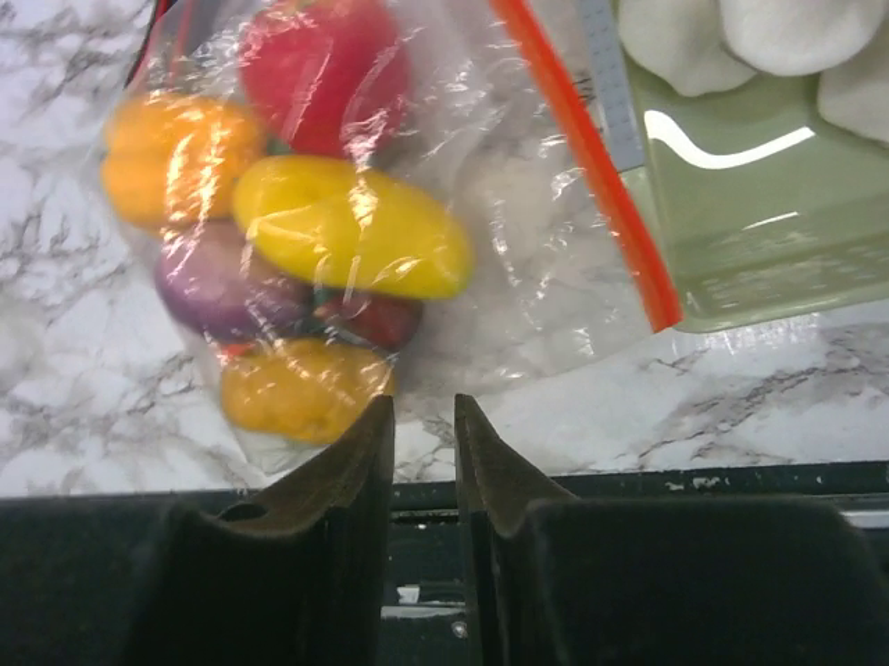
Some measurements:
How far am I from the bag seen at (353, 186), measured at the fingertips?
A. 0.139 m
B. 0.091 m
C. 0.040 m
D. 0.060 m
A. 0.139 m
Can you tell how far the red fruit seen at (322, 63) is from the camera?
A. 0.122 m
B. 0.488 m
C. 0.061 m
D. 0.244 m
D. 0.244 m
to reach the red fruit seen at (322, 63) do the jaws go right?
A. Yes
B. No
B. No
